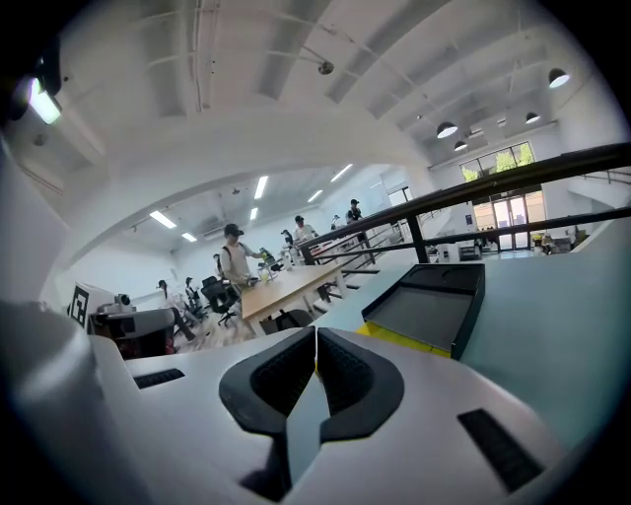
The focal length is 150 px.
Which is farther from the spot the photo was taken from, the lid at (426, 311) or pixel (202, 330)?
The more distant is pixel (202, 330).
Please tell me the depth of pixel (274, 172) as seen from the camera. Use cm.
Somewhere near 188.9 centimeters.
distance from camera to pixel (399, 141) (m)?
Around 3.527 meters.
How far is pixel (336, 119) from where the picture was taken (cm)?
Its depth is about 242.9 centimeters.
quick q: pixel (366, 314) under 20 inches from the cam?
Yes.
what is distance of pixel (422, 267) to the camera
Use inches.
Roughly 14.6 inches.
